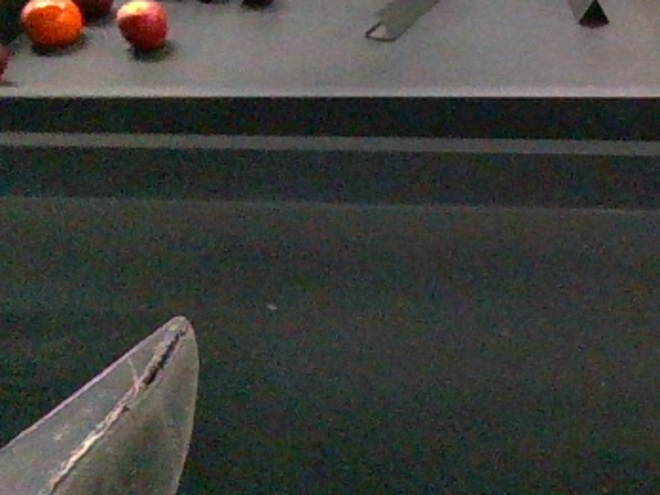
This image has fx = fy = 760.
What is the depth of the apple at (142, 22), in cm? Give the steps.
Actual span: about 7.5 cm
Endpoints: (142, 0), (142, 50)
Apparent span = 50 - 0 = 50 px
Distance = focal length * actual span / apparent span = 760 * 7.5 / 50 = 114.0 cm
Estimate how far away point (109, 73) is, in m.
1.093
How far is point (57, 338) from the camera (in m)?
0.658
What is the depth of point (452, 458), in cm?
55.2
